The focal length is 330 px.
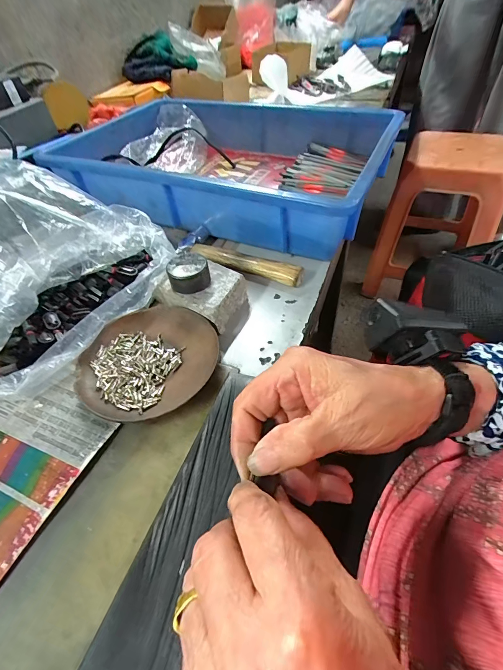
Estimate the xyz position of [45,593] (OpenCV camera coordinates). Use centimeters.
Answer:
(-11.4, 14.3, 18.5)

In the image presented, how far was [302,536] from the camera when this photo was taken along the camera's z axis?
150mm

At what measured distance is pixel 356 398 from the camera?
0.567 feet

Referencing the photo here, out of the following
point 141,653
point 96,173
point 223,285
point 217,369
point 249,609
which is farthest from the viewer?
point 96,173

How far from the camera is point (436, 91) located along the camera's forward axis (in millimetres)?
1079

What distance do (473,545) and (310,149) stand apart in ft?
1.74

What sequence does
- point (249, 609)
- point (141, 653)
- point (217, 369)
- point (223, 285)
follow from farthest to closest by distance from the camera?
point (223, 285) → point (217, 369) → point (141, 653) → point (249, 609)

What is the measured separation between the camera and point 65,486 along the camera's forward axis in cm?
22.1

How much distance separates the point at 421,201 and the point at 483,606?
4.739 feet

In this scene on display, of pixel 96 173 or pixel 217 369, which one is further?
pixel 96 173

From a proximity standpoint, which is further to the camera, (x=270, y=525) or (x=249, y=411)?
(x=249, y=411)

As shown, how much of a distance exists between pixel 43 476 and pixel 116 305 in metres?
0.15

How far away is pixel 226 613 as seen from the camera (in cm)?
11.2

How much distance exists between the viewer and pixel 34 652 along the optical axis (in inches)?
6.67

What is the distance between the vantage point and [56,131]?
0.60m

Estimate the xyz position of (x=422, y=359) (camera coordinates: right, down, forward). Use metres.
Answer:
(0.108, 0.015, 0.210)

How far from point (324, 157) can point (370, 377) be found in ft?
1.45

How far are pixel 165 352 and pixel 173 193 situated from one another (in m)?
0.20

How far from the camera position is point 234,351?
0.30 metres

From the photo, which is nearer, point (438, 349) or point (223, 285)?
point (438, 349)

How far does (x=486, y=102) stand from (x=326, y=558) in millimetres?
1642

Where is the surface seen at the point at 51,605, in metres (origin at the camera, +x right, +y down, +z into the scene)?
(-0.109, 0.147, 0.182)

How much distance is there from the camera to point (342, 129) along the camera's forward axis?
506mm
